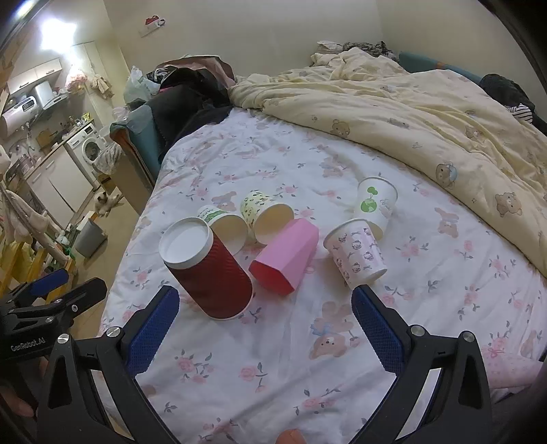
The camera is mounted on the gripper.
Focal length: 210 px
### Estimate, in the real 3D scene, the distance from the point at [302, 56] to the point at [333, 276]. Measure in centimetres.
161.4

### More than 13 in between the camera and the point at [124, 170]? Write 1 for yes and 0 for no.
1

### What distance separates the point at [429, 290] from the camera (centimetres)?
20.8

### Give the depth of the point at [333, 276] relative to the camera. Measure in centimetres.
26.8

